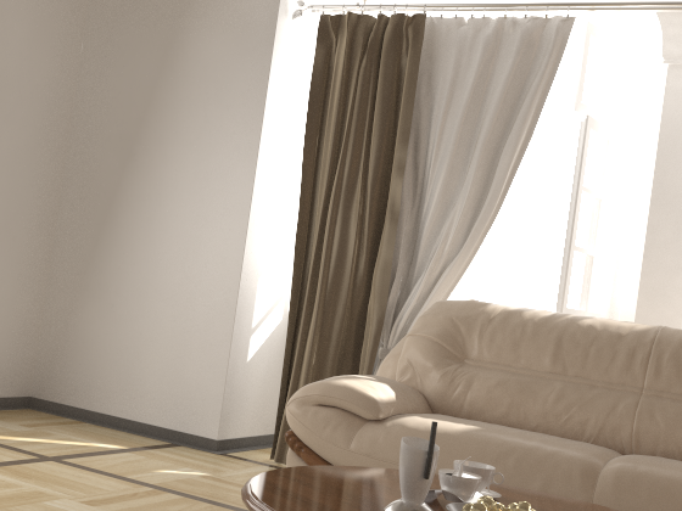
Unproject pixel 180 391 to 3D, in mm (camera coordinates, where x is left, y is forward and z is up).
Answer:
(796, 5325, -675)

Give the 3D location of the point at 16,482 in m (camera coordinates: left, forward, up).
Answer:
(1.18, 3.85, -0.83)

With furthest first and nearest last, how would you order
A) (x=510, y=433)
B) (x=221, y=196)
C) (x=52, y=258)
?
(x=52, y=258), (x=221, y=196), (x=510, y=433)

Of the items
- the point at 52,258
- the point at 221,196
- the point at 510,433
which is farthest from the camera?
the point at 52,258

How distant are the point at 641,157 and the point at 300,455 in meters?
2.60

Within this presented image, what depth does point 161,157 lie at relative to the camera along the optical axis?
5.50m

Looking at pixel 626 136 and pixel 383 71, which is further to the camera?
pixel 626 136

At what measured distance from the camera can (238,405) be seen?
5.36 m

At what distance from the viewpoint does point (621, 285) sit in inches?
216

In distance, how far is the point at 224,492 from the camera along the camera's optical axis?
4287mm

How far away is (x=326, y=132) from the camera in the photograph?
5242 millimetres

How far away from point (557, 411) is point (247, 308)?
193cm

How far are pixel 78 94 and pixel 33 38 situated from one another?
1.45 ft

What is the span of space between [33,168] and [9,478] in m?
2.13

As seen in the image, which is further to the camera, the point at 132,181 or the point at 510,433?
the point at 132,181

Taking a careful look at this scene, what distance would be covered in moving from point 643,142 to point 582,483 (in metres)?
2.55

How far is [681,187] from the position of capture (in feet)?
16.3

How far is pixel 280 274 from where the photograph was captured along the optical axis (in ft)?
18.4

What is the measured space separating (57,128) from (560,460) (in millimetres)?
3440

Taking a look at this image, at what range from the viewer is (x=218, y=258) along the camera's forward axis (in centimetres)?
530

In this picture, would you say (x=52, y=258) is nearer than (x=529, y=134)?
No

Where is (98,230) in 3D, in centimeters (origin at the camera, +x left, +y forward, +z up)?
(129, 563, 13)

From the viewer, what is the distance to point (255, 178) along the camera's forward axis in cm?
526
